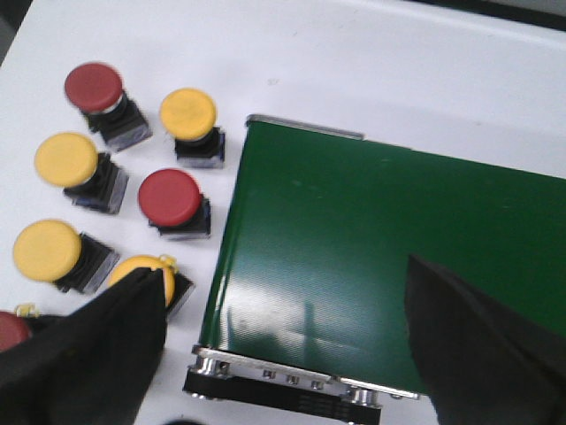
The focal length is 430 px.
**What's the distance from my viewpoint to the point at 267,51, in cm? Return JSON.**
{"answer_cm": 38.9}

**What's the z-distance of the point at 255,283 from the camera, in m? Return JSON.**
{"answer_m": 0.262}

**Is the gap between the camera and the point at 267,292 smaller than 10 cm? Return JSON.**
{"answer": false}

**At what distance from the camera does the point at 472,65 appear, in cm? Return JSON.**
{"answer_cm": 39.2}

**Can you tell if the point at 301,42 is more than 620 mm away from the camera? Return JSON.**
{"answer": false}

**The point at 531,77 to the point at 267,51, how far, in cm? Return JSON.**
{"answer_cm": 23.7}

